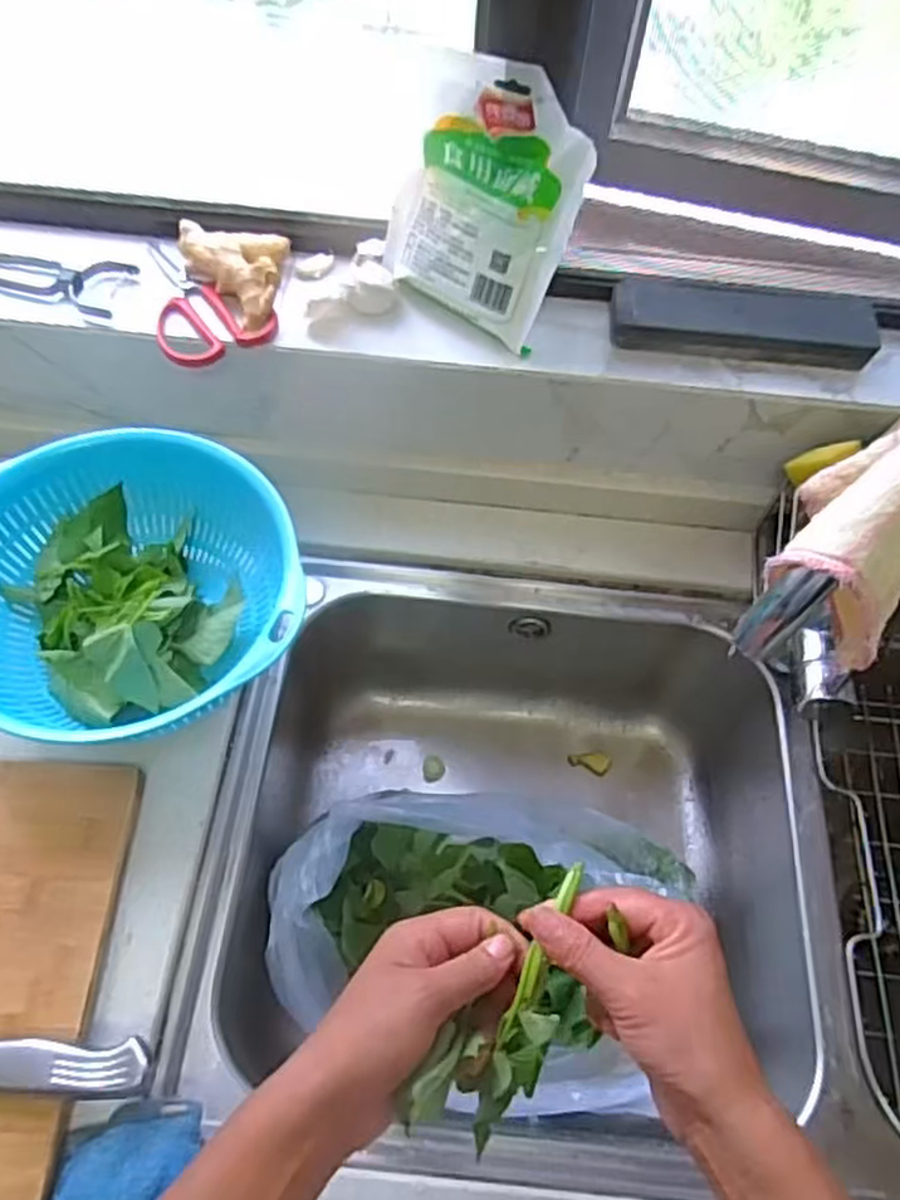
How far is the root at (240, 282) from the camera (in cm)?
64.7
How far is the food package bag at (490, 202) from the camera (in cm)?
59.4
